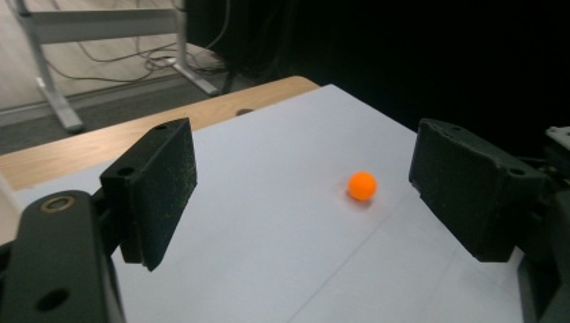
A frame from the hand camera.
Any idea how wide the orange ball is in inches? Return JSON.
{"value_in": 1.4}
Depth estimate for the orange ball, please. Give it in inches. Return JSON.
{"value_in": 15.9}
